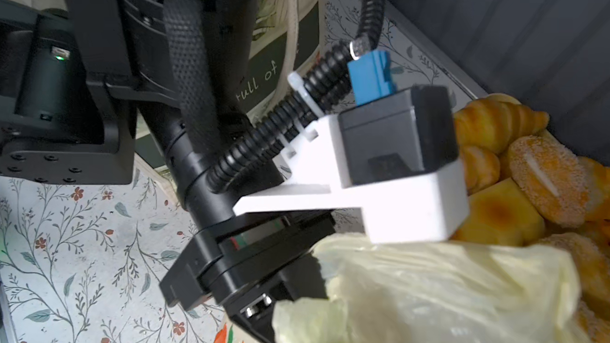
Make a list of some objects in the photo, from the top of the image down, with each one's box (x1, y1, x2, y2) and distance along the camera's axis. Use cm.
- golden brown bread: [507, 136, 590, 227], 34.2 cm
- golden brown bread: [451, 179, 544, 246], 36.0 cm

